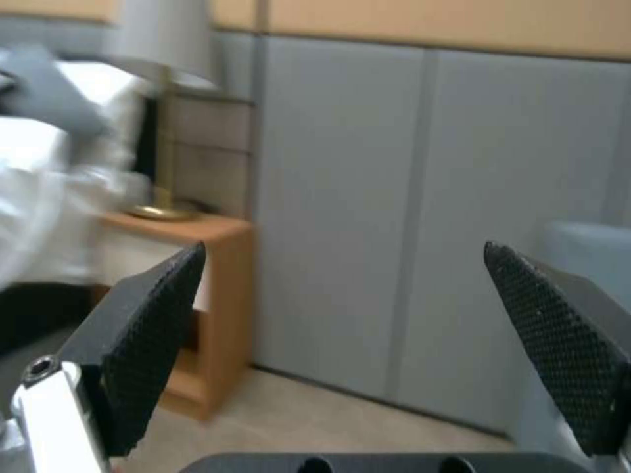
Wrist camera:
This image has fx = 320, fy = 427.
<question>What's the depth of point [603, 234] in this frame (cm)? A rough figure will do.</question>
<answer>It's about 81 centimetres away.</answer>
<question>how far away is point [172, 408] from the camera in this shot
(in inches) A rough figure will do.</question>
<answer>About 40 inches.</answer>
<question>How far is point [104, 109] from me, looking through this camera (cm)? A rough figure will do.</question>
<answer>It's roughly 101 centimetres from the lens.</answer>
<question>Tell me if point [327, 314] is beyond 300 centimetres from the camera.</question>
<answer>no</answer>
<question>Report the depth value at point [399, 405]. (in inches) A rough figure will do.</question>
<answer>About 46 inches from the camera.</answer>
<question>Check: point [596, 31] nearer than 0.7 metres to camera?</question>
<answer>no</answer>
